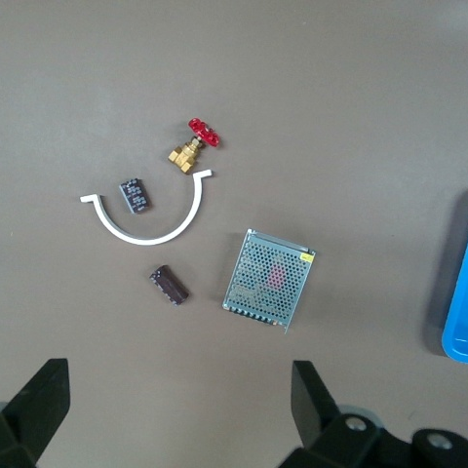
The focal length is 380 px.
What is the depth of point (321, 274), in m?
0.583
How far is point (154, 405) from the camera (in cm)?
62.5
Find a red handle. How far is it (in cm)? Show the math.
Pixel: (199, 127)
Edge pixels: (192, 119), (217, 145)
Span in the image = √((217 - 192)² + (145 - 119)²) = 36 px
Real span ≈ 5.0 cm
Depth = focal length · real span / span in the image = 380 · 5.0 / 36 = 52.8 cm
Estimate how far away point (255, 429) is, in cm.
62.2
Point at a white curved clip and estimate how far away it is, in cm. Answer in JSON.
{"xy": [197, 175], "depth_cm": 55.0}
